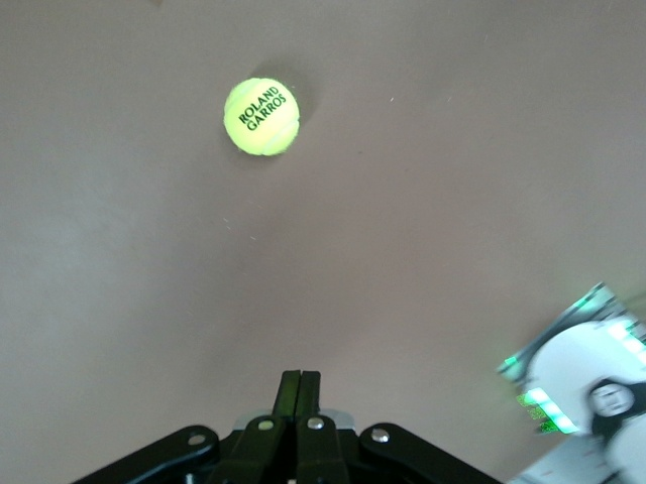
Question: Nearer to camera: the can at (460, 436), or pixel (463, 370)?
Answer: can not visible

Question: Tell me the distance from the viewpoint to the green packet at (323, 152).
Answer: not in the image

Question: Please tell me the depth of the ball at (260, 118) as seen from the camera.
Answer: 13.1 inches

